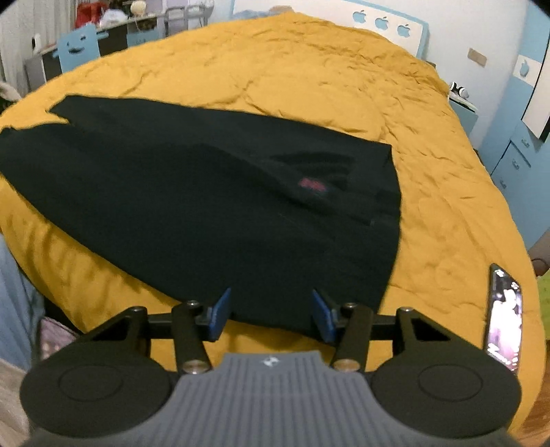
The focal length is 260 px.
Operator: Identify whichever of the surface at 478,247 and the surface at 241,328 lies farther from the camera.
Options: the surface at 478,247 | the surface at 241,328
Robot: the surface at 478,247
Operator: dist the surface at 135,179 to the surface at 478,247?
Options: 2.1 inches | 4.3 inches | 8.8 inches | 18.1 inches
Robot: 18.1 inches
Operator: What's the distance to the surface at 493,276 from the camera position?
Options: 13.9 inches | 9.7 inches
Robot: 9.7 inches
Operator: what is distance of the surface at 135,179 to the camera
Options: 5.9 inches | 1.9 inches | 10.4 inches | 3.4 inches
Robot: 10.4 inches
